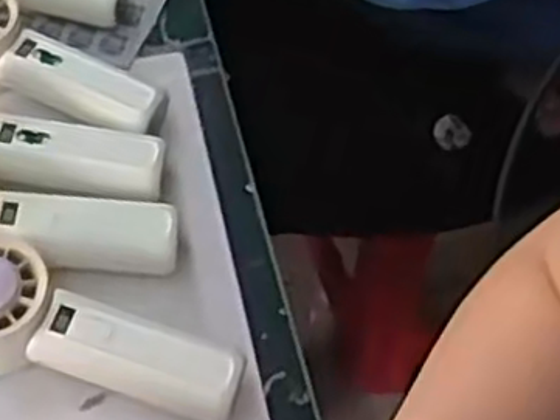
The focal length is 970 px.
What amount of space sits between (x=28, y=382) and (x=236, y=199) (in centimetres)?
15.5

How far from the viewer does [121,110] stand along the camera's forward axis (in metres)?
0.560

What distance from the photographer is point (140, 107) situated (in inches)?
22.04

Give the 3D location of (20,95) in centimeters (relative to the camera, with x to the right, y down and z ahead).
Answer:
(-16.0, -7.1, 58.5)

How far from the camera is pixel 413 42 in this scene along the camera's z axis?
2.553ft

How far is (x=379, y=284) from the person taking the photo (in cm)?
127.6

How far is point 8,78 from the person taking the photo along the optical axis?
580 mm

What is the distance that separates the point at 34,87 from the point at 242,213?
149 mm

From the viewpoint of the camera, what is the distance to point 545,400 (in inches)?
16.37

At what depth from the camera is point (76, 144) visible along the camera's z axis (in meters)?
0.538

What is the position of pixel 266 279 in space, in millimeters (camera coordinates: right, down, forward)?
(-8, 37, 534)

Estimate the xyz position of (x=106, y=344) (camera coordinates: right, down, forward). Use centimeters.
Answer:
(-8.4, 6.5, 46.8)

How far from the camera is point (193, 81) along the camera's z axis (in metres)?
0.608

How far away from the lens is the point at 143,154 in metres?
0.539
